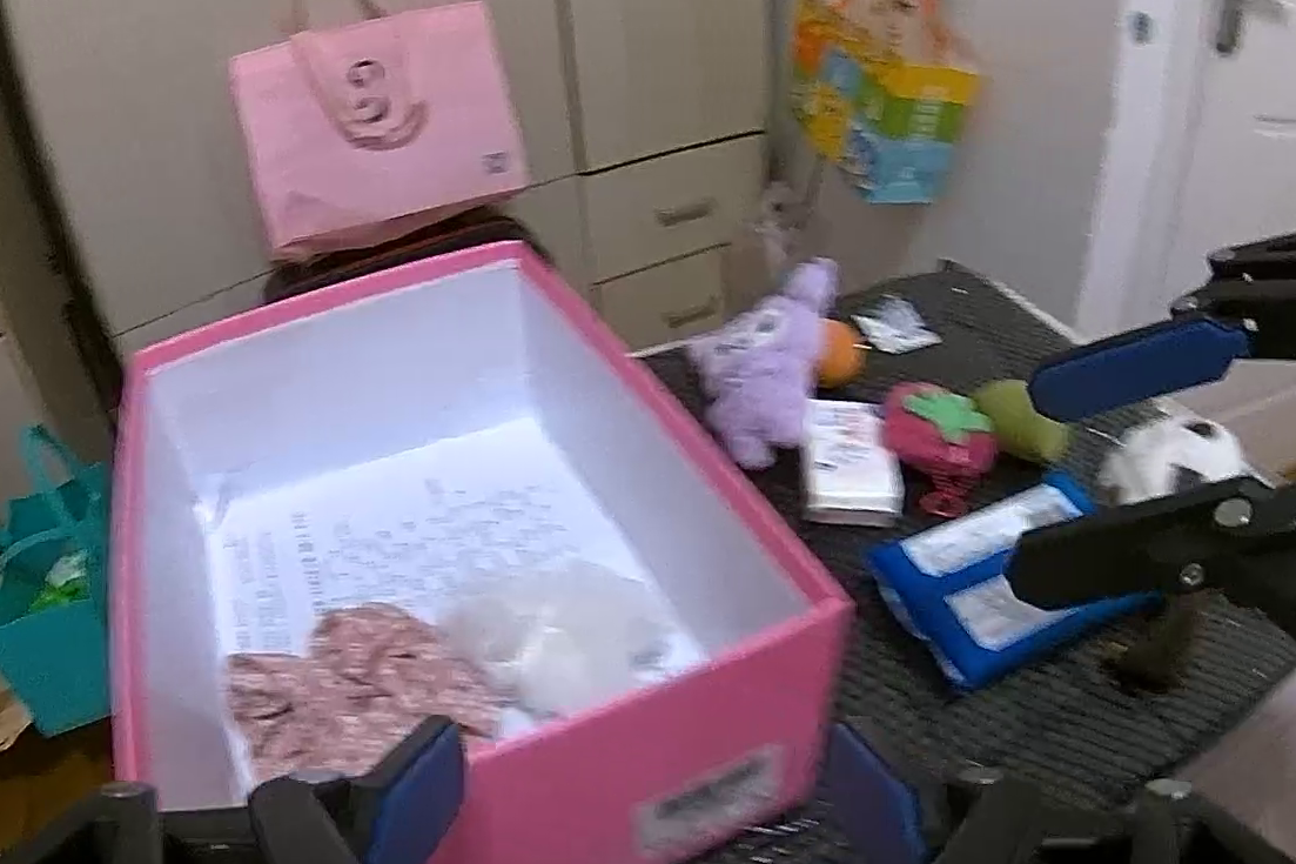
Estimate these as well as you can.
Input: Hit the white packet near (852,474) sideways toward the nearest side edge of the frame. Which way is that, right or left?
Output: right
Input: If you faced the camera, which of your ears, right or left, would be farther from the pink flowered cloth near (347,680)?
Output: left
